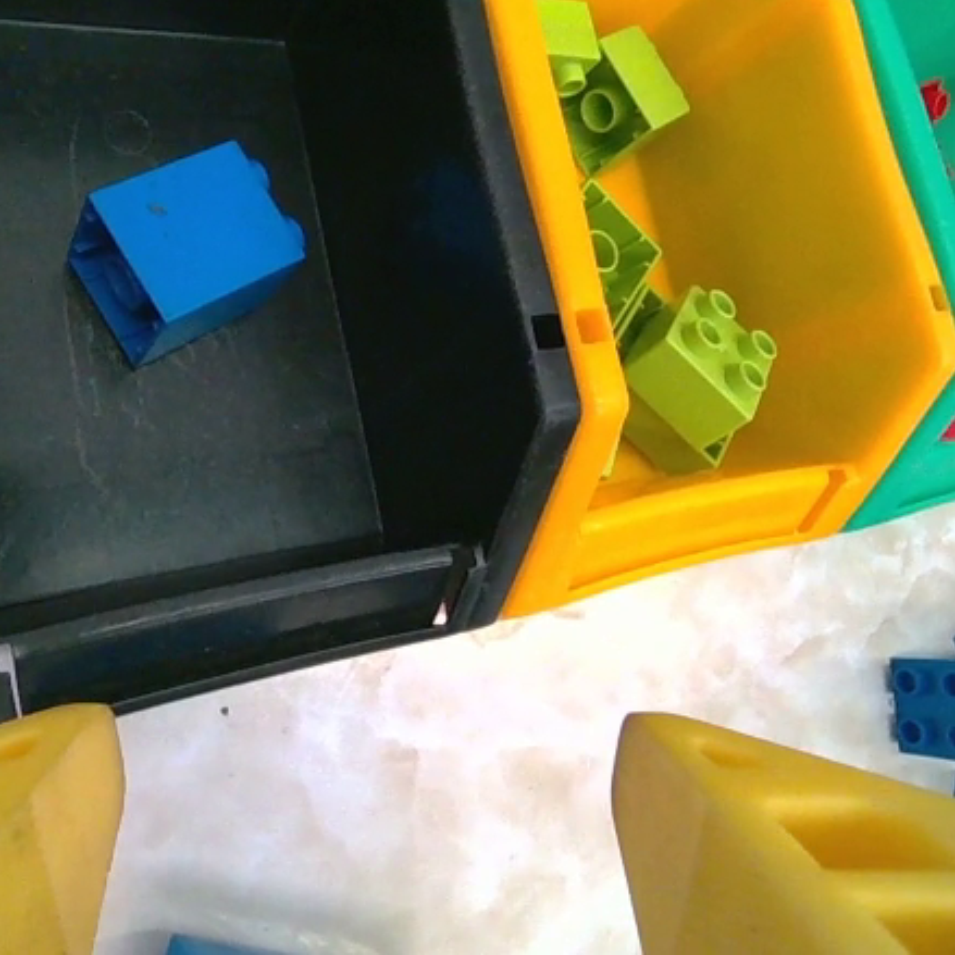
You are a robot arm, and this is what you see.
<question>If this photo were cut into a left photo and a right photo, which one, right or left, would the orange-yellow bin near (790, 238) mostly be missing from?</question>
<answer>Left</answer>
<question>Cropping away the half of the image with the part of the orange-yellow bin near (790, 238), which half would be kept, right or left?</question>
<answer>Left</answer>
